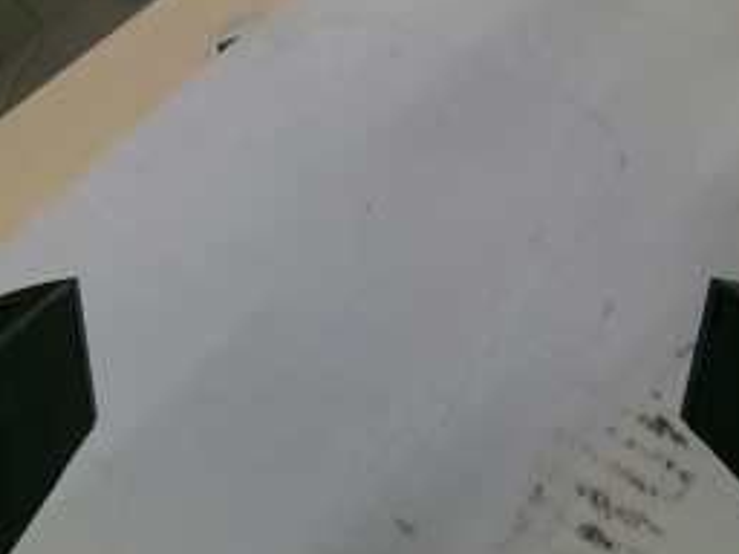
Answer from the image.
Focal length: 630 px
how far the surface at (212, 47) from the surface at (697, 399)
About 331 millimetres

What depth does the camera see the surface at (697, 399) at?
About 100 millimetres

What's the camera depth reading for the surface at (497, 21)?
About 329 millimetres

